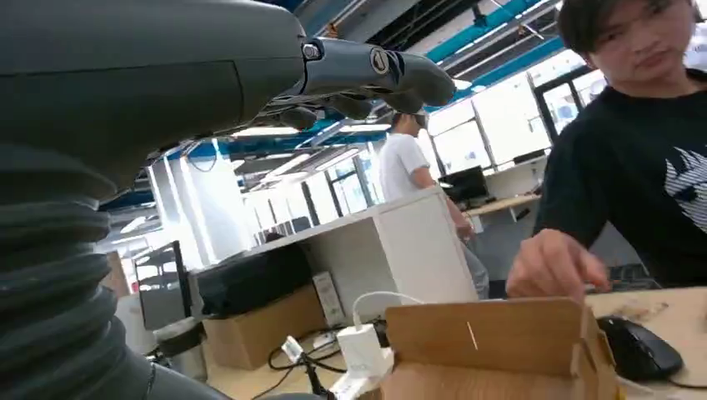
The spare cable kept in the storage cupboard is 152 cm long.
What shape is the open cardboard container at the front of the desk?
It is a rectangular box.

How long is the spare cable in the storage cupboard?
152 cm

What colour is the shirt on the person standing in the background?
White

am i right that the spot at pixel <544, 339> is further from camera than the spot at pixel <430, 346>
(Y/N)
N.

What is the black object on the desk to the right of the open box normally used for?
Controlling a computer cursor

